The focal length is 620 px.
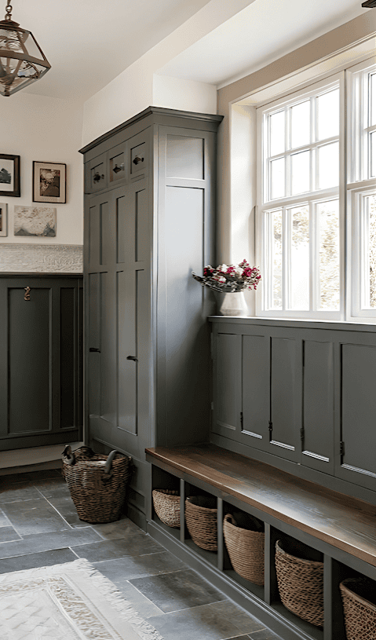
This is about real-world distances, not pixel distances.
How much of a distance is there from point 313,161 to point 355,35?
69 cm

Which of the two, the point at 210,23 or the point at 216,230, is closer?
the point at 210,23

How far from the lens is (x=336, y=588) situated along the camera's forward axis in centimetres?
235

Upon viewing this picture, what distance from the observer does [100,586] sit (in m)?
3.11

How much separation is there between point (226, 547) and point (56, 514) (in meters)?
1.56

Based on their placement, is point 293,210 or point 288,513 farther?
point 293,210

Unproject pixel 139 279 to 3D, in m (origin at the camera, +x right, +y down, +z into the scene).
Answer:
(-0.32, -0.26, 4.02)

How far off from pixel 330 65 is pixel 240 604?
2.69m

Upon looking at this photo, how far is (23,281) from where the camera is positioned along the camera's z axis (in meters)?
5.06

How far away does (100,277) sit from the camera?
4.67 meters

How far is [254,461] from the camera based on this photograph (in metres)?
3.51

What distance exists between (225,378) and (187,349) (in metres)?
0.32

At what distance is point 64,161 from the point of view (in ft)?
17.1

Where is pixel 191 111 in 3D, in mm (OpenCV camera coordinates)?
(20, -1350, 3942)

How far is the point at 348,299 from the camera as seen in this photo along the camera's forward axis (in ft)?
10.1

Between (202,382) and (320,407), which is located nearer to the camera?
(320,407)

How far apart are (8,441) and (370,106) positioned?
12.1 feet

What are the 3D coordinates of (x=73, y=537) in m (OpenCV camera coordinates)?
(-0.69, 1.30, 3.77)

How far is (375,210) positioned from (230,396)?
1.44 meters

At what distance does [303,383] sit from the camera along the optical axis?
311 cm

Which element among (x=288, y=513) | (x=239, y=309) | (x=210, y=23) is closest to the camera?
(x=288, y=513)

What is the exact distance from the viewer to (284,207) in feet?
12.0

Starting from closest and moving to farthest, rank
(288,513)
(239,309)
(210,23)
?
1. (288,513)
2. (210,23)
3. (239,309)
